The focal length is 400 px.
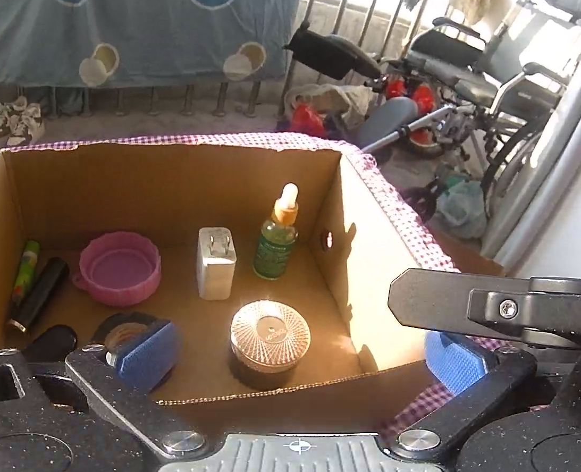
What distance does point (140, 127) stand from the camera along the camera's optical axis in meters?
1.371

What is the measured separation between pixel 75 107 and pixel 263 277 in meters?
1.366

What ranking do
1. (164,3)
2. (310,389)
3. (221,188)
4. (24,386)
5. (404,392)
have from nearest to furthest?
(24,386)
(310,389)
(404,392)
(221,188)
(164,3)

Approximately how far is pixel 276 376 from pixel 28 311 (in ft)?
0.629

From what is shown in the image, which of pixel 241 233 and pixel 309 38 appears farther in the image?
pixel 309 38

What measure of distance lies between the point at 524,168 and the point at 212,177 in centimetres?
110.6

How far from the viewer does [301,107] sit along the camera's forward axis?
1.330m

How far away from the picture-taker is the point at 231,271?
30.5cm

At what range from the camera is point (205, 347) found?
288 millimetres

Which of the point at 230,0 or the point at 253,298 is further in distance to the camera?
the point at 230,0

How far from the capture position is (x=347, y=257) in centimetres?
32.9

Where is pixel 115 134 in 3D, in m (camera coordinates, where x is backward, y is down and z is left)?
(-1.307, -0.363, 0.630)

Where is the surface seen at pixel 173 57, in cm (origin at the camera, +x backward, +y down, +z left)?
(-131.2, -65.1, 43.3)

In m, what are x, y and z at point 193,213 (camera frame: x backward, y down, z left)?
(-0.336, -0.019, 0.084)

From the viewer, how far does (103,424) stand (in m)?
0.062

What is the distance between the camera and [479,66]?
54.62 inches

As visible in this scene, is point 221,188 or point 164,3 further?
point 164,3

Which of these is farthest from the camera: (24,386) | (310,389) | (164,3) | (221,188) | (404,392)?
(164,3)

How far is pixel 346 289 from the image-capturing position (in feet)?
1.089

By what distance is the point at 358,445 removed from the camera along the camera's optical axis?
0.203 ft

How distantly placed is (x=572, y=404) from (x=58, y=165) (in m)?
0.328

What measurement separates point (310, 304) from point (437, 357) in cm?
22.7

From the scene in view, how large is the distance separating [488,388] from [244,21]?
4.908ft
